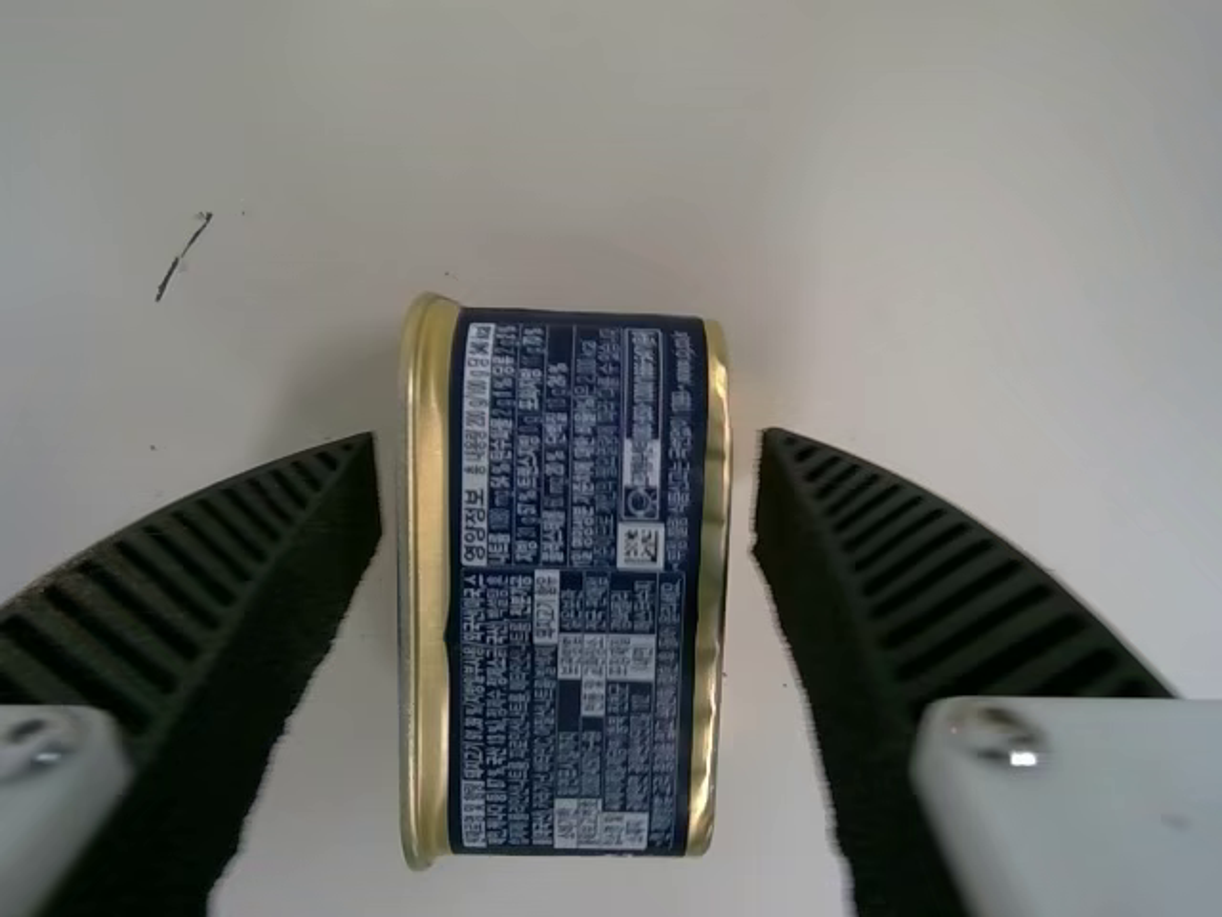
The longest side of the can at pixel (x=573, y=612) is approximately 9.1 centimeters.
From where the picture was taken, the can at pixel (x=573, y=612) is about 12.0 centimeters away.
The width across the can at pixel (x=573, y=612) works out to 5.2 centimeters.
